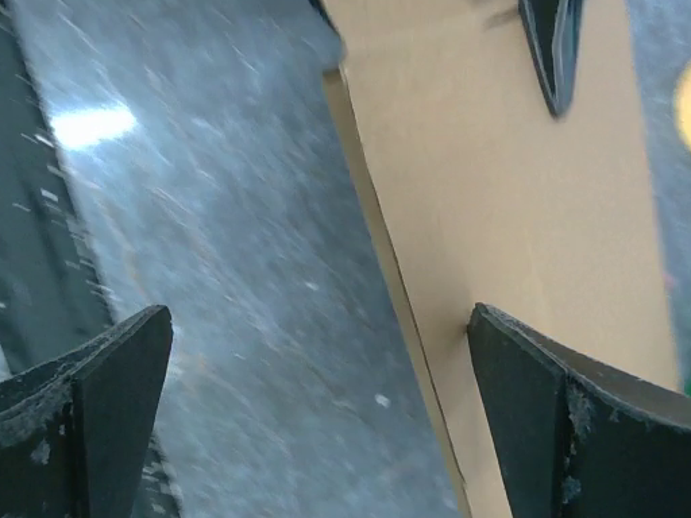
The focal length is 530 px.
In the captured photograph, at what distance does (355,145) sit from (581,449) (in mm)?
88

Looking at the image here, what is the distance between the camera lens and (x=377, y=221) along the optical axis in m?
0.14

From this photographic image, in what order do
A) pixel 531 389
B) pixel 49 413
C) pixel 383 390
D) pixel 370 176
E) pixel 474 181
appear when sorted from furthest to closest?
1. pixel 383 390
2. pixel 474 181
3. pixel 370 176
4. pixel 531 389
5. pixel 49 413

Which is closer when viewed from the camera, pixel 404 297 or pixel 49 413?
pixel 49 413

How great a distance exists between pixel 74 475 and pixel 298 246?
0.27 metres

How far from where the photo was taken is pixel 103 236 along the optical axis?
0.31 meters

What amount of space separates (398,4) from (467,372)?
0.11 m

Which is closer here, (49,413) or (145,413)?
(49,413)

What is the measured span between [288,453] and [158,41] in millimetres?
278

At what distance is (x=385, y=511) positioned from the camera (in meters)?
0.38

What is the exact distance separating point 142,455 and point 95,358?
0.04 meters

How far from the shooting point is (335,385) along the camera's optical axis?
0.37m

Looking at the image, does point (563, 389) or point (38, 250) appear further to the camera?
point (38, 250)

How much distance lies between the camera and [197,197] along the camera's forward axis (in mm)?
328

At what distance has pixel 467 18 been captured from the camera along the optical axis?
15.5 cm

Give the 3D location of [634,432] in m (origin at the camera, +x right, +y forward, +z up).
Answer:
(0.040, 0.074, -0.024)

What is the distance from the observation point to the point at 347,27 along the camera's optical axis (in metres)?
0.14

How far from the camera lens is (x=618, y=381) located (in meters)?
0.09

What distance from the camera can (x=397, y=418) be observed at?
0.39 m

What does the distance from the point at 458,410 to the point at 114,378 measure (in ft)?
0.32

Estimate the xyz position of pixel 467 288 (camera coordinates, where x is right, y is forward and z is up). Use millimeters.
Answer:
(36, 160, -9)

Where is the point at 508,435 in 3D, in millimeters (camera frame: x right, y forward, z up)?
(37, 122, -40)

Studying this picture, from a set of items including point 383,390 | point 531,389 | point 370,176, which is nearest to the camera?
point 531,389
